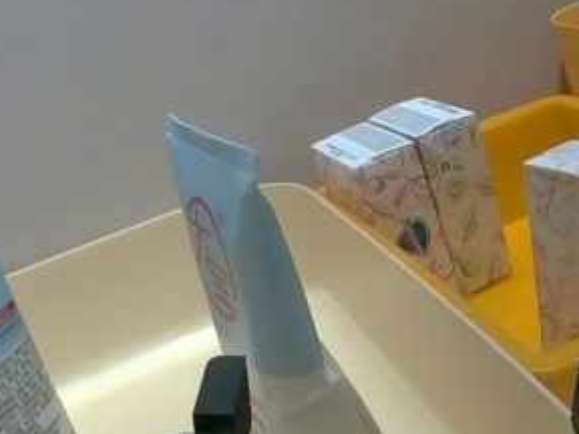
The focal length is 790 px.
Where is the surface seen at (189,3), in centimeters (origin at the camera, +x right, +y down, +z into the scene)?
(-5.4, -11.8, 44.9)

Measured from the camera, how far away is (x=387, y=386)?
38.5cm

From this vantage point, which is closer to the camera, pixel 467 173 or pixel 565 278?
pixel 565 278

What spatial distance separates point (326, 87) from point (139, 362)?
19.9 cm

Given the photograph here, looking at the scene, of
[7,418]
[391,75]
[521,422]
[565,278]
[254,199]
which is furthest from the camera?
[391,75]

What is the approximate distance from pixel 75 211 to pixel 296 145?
133 mm

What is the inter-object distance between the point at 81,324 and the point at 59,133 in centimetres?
11.1

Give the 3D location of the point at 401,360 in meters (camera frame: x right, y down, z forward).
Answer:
(0.053, 0.068, 0.370)

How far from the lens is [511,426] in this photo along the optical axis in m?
0.261

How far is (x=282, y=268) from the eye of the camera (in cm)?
20.8

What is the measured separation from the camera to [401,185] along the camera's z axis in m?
0.396

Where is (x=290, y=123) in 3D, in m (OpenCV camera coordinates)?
(0.002, -0.056, 0.483)

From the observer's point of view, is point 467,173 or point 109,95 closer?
point 467,173

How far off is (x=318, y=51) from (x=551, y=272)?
0.688ft

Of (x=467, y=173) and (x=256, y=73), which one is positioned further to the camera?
(x=256, y=73)

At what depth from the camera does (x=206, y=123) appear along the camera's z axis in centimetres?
47.0

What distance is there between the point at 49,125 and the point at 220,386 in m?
0.313

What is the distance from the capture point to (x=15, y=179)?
45.5 centimetres

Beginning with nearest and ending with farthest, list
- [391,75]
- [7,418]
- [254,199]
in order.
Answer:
[254,199] → [7,418] → [391,75]

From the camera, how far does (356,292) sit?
40.9 centimetres

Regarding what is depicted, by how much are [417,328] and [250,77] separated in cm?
20.4

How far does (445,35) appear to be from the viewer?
0.489 meters

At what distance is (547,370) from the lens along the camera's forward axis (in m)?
0.246
